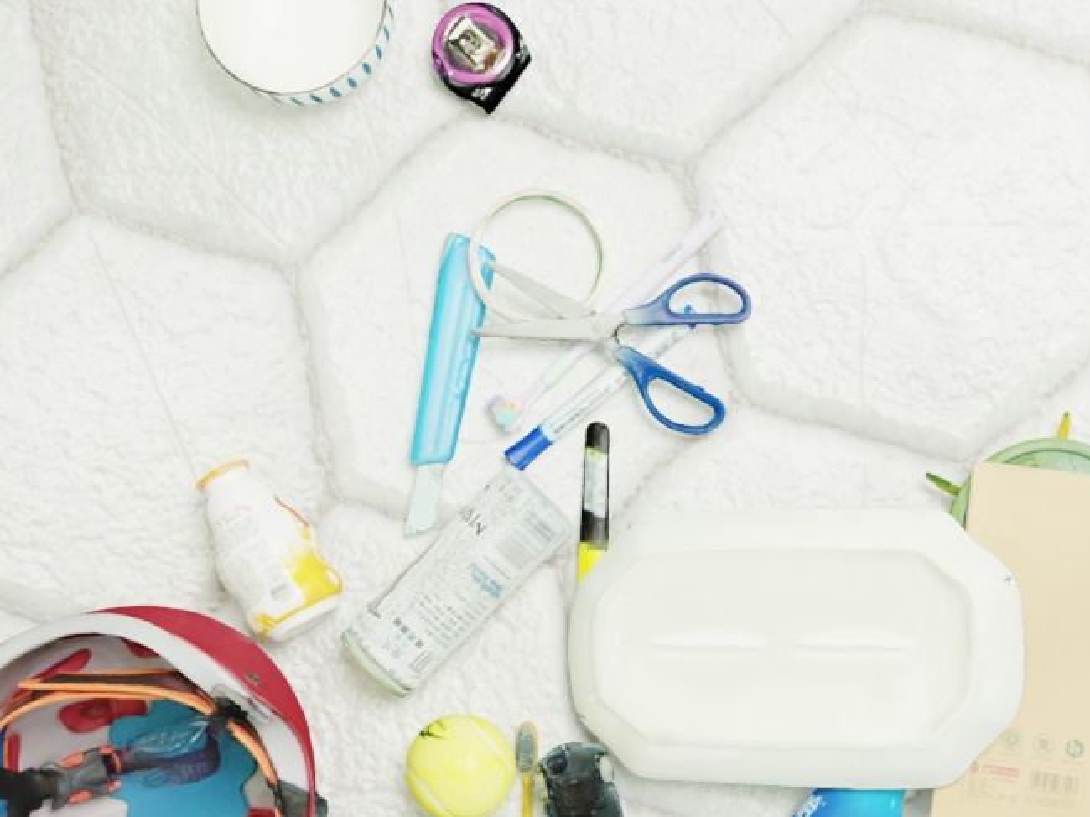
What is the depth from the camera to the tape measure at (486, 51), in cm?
94.0
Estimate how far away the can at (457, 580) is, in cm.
92.2
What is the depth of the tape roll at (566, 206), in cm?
93.7
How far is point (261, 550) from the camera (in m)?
0.90
